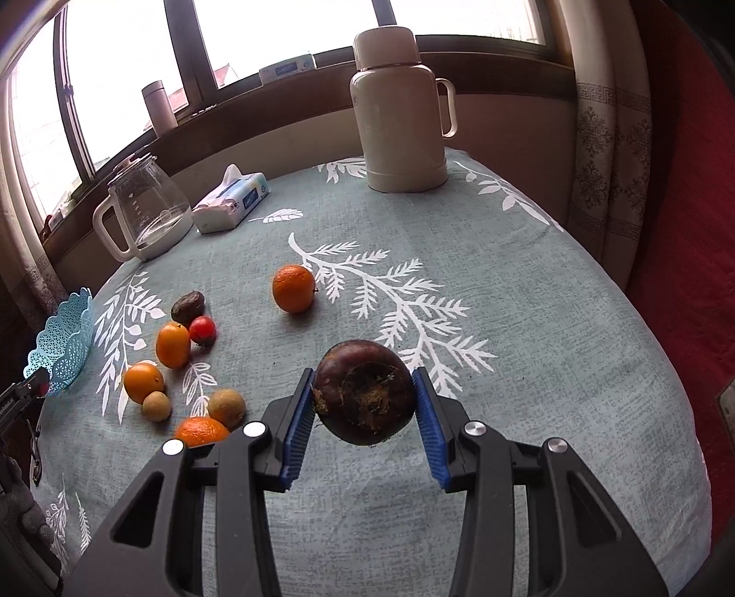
Input: Give an estimate of the distance between the large dark brown round fruit at (363, 386) and the small red tomato at (202, 330).
A: 0.192 meters B: 0.380 meters
Output: A
Input: Please compare the tissue pack at (233, 199) and the small red tomato and say which is nearer to the camera.
A: the tissue pack B: the small red tomato
Output: B
Input: open gripper how much for the large dark brown round fruit at (363, 386)?
A: 0.155 meters B: 0.061 meters C: 0.038 meters D: 0.097 meters
Output: C
